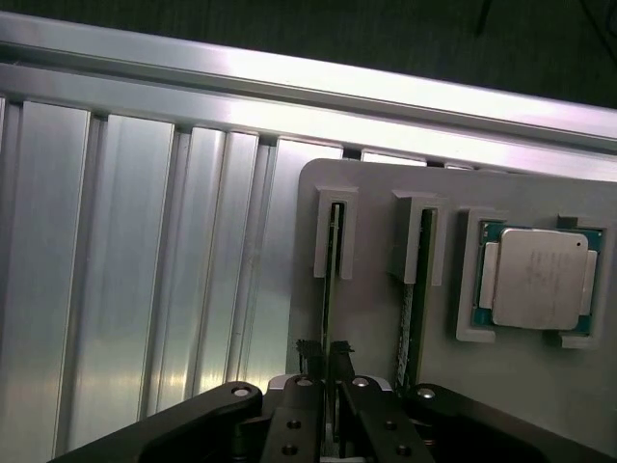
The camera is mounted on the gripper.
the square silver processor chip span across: 4 cm
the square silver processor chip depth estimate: 16 cm
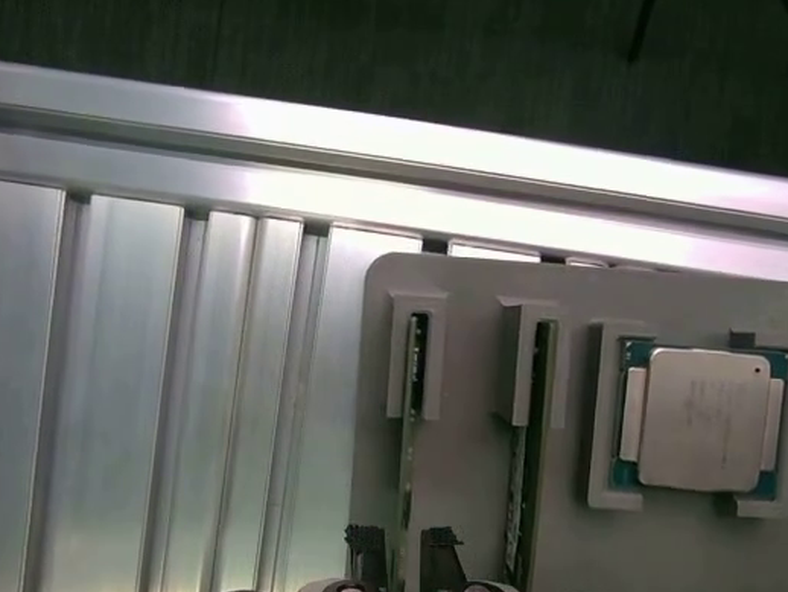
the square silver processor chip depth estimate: 18 cm
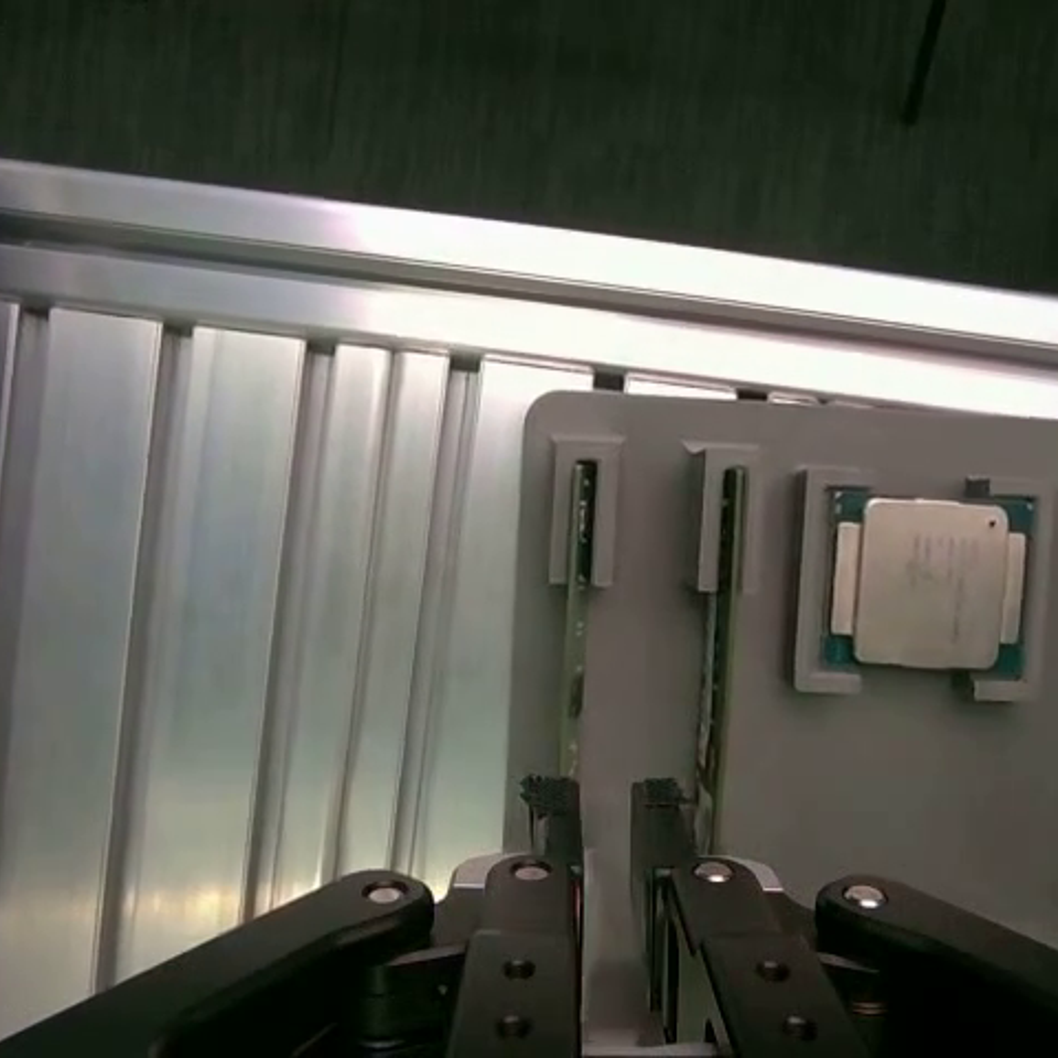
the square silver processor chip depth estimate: 22 cm
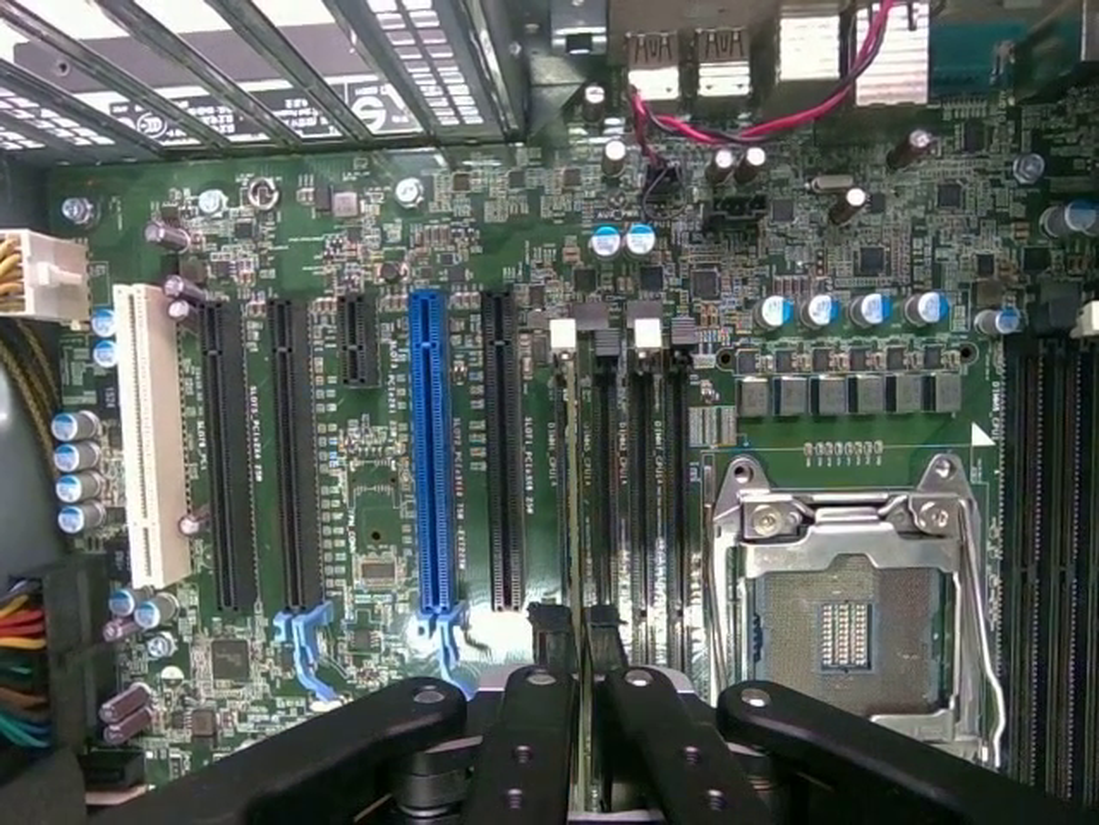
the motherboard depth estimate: 19 cm
